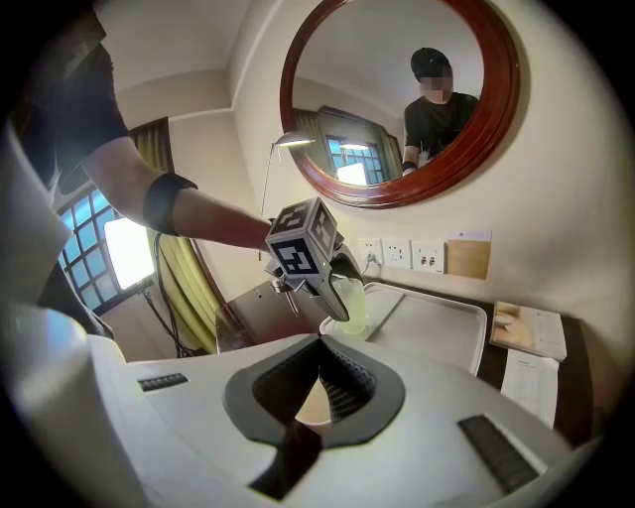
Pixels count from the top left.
Operator: Give the pixel coordinates of a white tray. Not visible? Then just say 'missing'.
Robot: (437, 333)
Operator: The spot at pixel (354, 149) — depth (cm)? Round it. Spell it out.
Robot: Thirty-eight centimetres.
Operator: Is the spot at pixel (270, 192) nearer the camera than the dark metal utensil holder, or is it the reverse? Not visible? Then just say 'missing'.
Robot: missing
Operator: Tell me the distance from the viewpoint to the spot at pixel (348, 241). Use cm. Round it. Spell it out.
Robot: Fifty-eight centimetres.
